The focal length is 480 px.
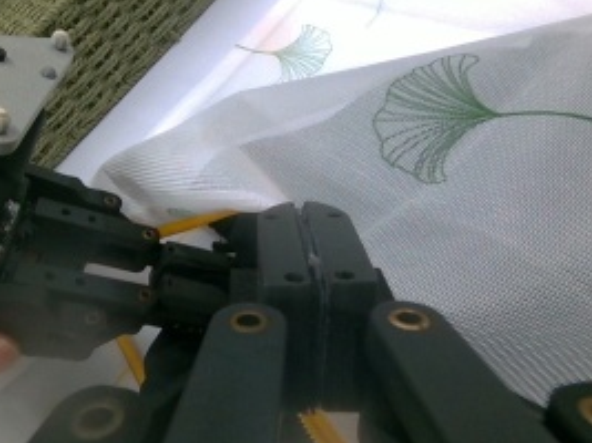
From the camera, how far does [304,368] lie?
0.281ft

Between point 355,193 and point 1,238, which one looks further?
point 355,193

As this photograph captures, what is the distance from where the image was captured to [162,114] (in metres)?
0.301

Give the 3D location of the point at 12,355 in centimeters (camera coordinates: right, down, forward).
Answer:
(-8.7, 4.1, 14.2)

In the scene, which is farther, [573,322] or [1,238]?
[573,322]

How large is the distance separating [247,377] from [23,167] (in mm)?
102

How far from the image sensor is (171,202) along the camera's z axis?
191 millimetres

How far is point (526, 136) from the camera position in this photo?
0.687ft

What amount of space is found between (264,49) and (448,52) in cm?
11.5

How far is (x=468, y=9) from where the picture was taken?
27.2 centimetres

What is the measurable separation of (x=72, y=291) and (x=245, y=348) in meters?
0.101

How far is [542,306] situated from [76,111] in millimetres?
281

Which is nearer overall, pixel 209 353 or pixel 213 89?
pixel 209 353

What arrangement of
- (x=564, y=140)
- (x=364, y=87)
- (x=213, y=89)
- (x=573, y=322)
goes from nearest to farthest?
(x=573, y=322) → (x=564, y=140) → (x=364, y=87) → (x=213, y=89)

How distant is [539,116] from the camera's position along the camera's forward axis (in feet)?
0.697

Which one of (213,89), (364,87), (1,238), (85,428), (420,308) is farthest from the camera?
(213,89)

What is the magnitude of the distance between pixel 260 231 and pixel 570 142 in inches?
6.19

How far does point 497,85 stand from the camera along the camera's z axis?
0.227 meters

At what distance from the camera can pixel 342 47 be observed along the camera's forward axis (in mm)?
285

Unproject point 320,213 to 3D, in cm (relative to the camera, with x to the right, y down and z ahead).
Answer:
(0.6, -0.2, 11.9)

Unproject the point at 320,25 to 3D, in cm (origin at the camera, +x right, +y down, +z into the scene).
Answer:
(1.5, -12.2, 29.9)

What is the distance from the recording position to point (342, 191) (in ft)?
0.696

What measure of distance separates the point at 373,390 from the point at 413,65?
0.201 m
